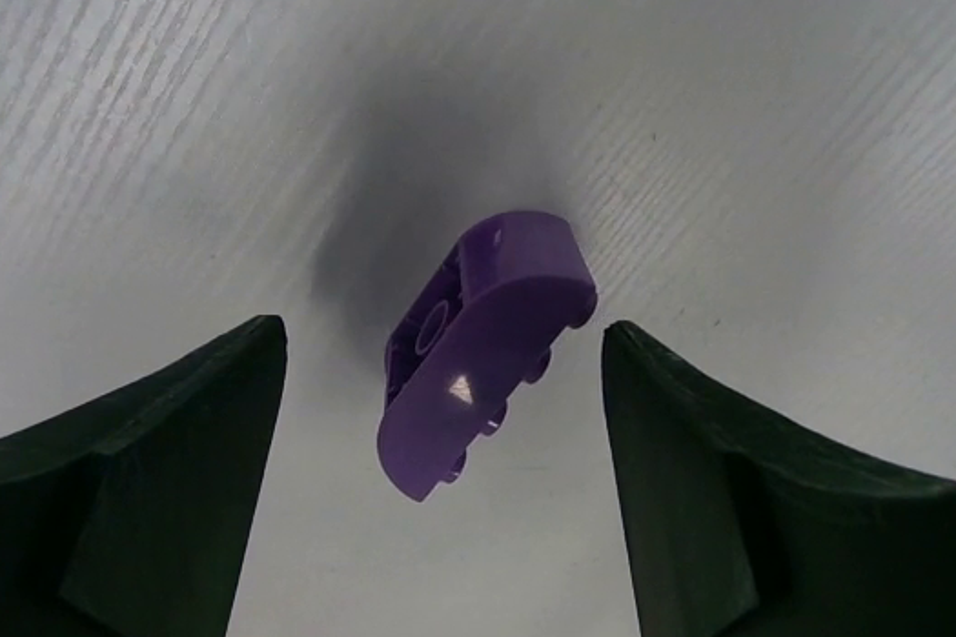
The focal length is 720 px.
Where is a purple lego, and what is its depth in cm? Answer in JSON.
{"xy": [481, 328], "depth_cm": 13.5}
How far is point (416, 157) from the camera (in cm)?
15.2
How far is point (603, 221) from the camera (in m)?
0.160
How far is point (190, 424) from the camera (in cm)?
9.8
